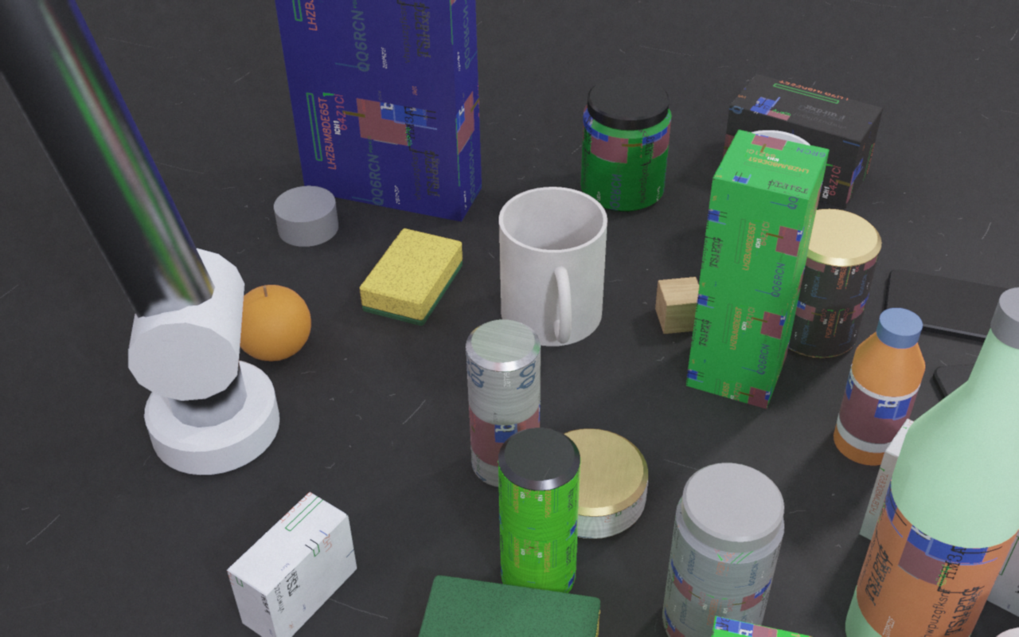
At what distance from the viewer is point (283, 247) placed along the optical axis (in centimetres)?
111.5

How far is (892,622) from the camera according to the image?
2.389 feet

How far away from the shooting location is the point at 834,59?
1370 mm

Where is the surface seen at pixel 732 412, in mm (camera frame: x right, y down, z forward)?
(183, 77, 945)

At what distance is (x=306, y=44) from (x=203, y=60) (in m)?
0.377

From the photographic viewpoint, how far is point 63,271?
1.092 metres

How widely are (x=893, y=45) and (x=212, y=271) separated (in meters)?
0.919

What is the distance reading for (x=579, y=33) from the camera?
1424 millimetres

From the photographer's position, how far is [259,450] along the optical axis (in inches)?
35.81

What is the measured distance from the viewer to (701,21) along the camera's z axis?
56.88 inches

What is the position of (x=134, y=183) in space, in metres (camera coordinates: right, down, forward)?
(-0.243, -0.088, 0.748)

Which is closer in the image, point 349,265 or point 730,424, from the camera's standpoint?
point 730,424

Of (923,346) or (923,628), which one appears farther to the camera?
(923,346)

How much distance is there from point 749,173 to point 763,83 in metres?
0.385

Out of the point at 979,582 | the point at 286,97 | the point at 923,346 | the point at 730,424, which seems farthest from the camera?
the point at 286,97

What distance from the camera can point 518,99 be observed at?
1.312 metres

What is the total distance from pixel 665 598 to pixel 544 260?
0.985 ft
